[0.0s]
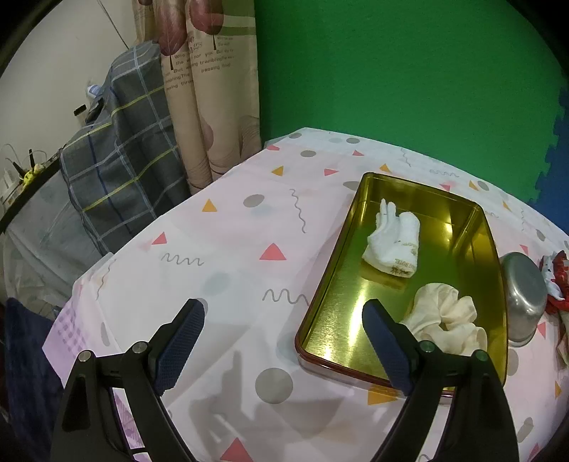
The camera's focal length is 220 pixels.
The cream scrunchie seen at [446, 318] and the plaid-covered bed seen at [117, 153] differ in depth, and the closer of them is the cream scrunchie.
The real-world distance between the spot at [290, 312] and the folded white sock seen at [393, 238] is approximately 12.5 centimetres.
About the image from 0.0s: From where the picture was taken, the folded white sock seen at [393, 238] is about 20.2 centimetres away.
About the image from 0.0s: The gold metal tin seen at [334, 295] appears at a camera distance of 19.9 centimetres.
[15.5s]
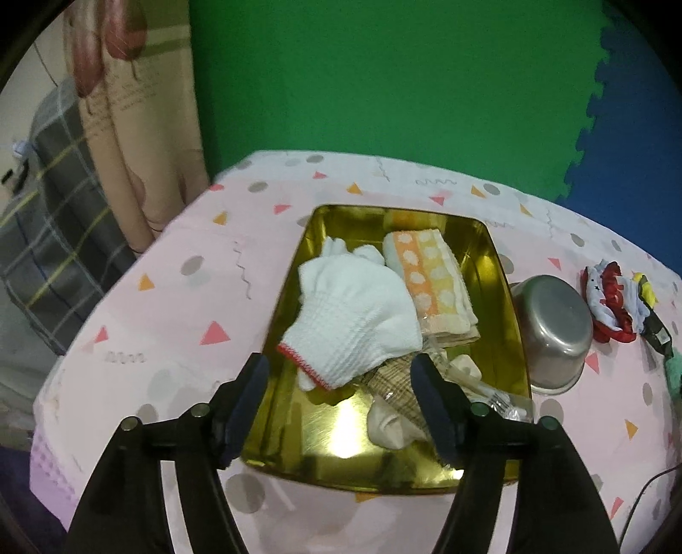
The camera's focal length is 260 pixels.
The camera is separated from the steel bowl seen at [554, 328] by 15.9 centimetres.
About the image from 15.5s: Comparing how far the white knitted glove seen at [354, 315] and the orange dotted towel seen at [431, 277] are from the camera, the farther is the orange dotted towel.
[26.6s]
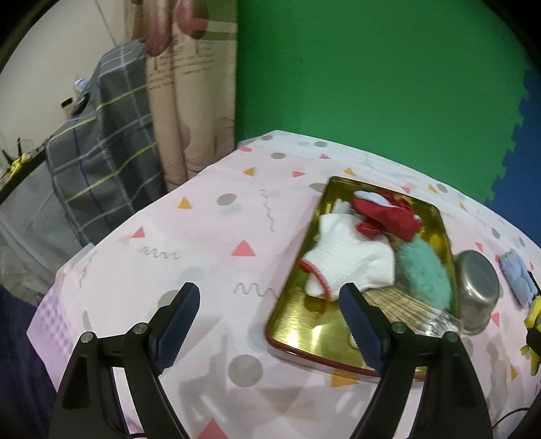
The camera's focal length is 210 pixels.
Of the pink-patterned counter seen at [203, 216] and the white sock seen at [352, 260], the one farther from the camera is the pink-patterned counter.
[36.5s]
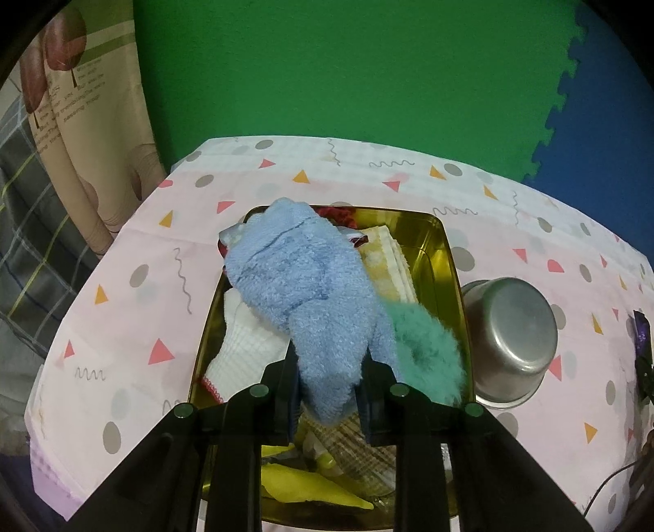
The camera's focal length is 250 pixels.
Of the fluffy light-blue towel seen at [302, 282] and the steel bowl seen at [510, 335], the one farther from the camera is the steel bowl.
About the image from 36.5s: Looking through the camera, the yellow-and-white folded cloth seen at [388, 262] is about 19.4 centimetres away.
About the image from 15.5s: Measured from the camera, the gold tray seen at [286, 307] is 18.4 centimetres away.
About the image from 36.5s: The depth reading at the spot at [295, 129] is 38.8 centimetres.
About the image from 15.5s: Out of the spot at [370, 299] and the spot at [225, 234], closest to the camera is the spot at [370, 299].
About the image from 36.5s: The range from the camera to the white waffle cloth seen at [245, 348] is 14.1 centimetres.
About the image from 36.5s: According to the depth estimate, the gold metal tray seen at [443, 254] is 19.1 centimetres from the camera.
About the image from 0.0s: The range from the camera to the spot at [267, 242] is 25.4 centimetres.
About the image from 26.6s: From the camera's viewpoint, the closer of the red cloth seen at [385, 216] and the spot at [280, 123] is the red cloth seen at [385, 216].
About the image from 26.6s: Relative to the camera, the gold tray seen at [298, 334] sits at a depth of 17.5 centimetres.
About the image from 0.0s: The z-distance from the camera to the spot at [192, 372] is 15.7 centimetres.
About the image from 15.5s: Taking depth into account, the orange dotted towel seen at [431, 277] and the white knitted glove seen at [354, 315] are 8.2 centimetres apart.
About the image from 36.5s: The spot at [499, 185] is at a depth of 31.0 centimetres.
